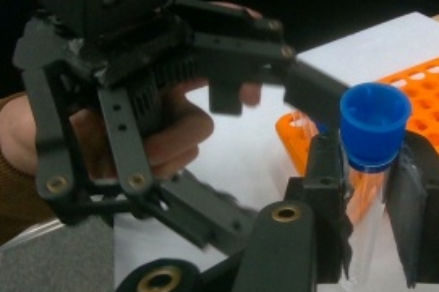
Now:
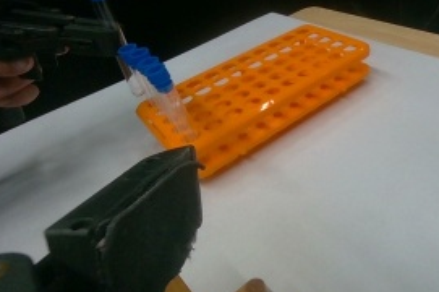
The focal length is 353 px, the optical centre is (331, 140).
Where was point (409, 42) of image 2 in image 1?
out of view
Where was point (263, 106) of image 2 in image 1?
hidden
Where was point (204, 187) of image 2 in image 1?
hidden
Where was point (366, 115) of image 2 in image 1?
out of view
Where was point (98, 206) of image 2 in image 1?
on the gripper
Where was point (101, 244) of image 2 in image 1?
on the gripper
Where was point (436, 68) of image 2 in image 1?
out of view
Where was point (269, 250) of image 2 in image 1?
out of view
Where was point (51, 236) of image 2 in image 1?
on the gripper
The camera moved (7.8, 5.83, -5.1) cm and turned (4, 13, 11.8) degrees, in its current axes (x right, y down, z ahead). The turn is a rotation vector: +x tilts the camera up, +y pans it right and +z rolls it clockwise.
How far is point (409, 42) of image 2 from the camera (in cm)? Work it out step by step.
Match in image 1: out of view, so can't triangulate
Depth ≈ 54.0 cm
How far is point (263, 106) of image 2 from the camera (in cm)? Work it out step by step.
Match in image 1: hidden, so can't triangulate
Depth ≈ 34.2 cm
